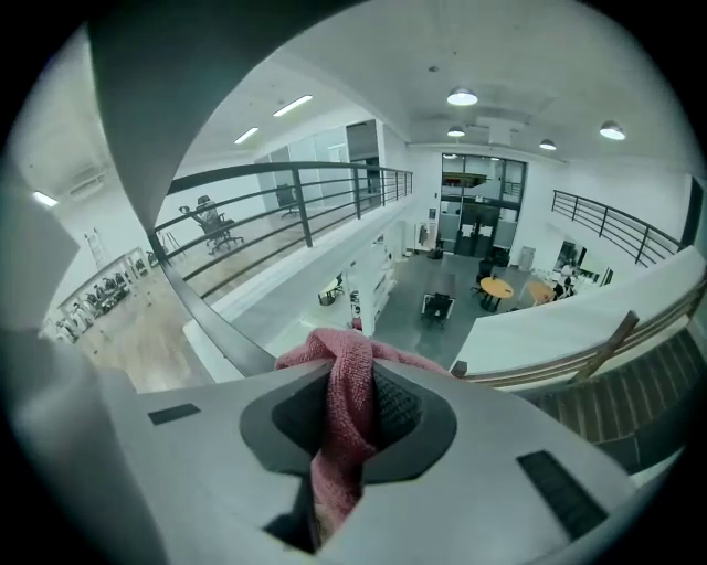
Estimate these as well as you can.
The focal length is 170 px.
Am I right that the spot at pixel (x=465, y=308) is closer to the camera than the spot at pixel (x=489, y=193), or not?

yes

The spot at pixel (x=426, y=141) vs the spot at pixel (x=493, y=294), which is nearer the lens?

the spot at pixel (x=493, y=294)

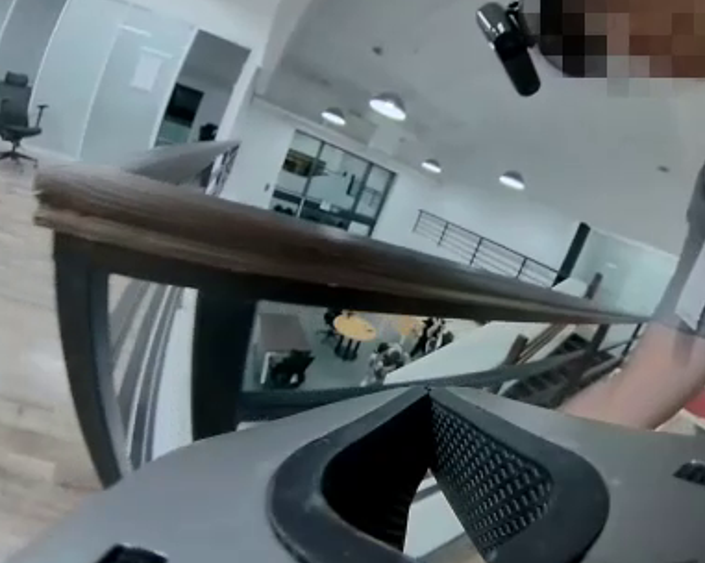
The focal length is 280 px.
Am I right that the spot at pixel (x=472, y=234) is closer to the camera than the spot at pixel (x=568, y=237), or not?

no

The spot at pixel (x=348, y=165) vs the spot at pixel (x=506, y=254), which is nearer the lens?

the spot at pixel (x=506, y=254)

